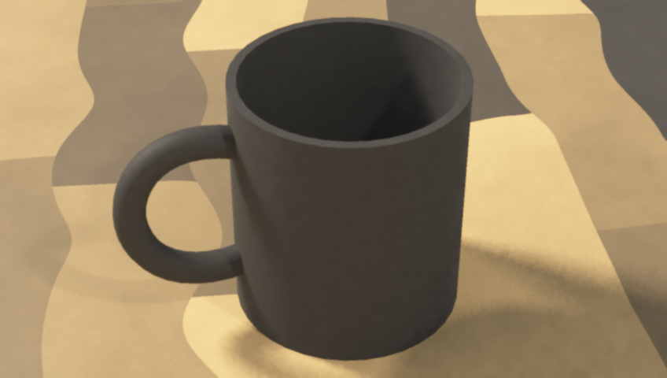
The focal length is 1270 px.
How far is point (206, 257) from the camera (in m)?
0.389
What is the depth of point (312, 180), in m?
0.349
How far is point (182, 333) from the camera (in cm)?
39.7
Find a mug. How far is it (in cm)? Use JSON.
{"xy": [326, 206], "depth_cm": 35.3}
